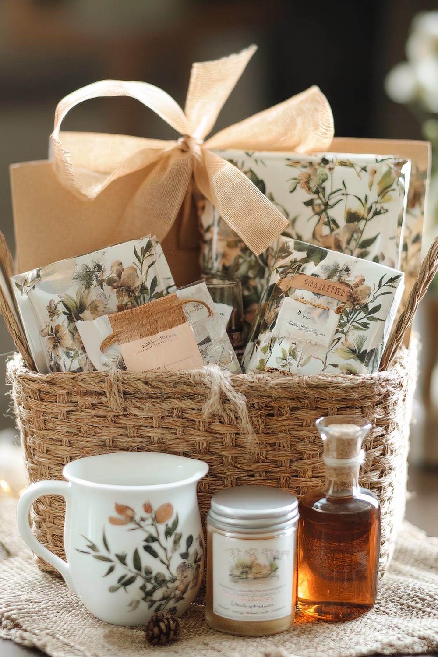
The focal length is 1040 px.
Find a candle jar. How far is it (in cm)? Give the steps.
Position in the image: (251, 560)
Endpoints: (248, 635), (255, 485)
Size in pixels = √((255 − 248)² + (635 − 485)²) = 150 px
Physical size ≈ 8.8 cm
Depth = focal length × physical size / size in pixels = 1040 × 8.8 / 150 = 61.0 cm
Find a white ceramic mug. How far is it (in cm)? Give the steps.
Position in the image: (127, 532)
Endpoints: (88, 457), (173, 613)
Size in pixels = √((173 − 88)² + (613 − 457)²) = 178 px
Physical size ≈ 10.6 cm
Depth = focal length × physical size / size in pixels = 1040 × 10.6 / 178 = 61.9 cm
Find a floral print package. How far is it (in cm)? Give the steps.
Position in the image: (313, 211)
Endpoints: (203, 241), (407, 186)
Size in pixels = √((407 − 203)² + (241 − 186)²) = 211 px
Physical size ≈ 15.2 cm
Depth = focal length × physical size / size in pixels = 1040 × 15.2 / 211 = 74.9 cm
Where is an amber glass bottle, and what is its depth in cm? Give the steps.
Position in the image: (338, 529)
Endpoints: (334, 620), (344, 415)
Size in pixels = √((344 − 334)² + (620 − 415)²) = 205 px
Physical size ≈ 12.3 cm
Depth = focal length × physical size / size in pixels = 1040 × 12.3 / 205 = 62.4 cm
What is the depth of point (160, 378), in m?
0.645
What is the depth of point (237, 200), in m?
0.718
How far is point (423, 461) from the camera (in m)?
0.912
